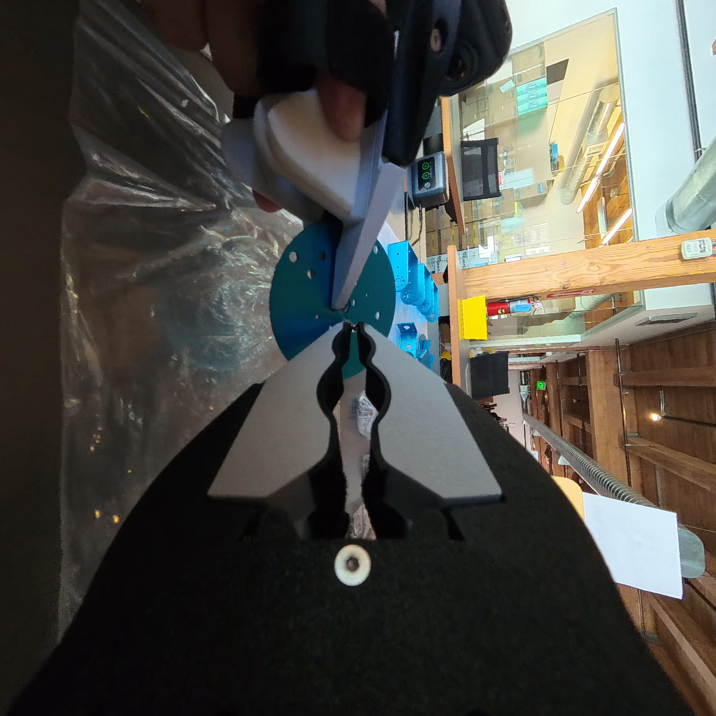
Find the distance between the surface at 409,184 and the camera.
=> 0.53 m.
Find the distance between the surface at 678,231 and the camera.
=> 2.98 m.
Find the distance between the surface at 691,658 and the camera.
=> 3.50 m.
Find the distance between the surface at 644,522 and the camera.
=> 0.92 m.
Find the distance between the surface at 603,38 and the camera.
=> 3.54 m.
Find the distance between the surface at 501,264 and the camera.
=> 2.42 m.
Using depth, how far is the surface at 285,143 from the surface at 501,264?
=> 2.69 m.
Calculate the distance from the surface at 691,658 to the surface at 678,231.
=> 4.82 m.
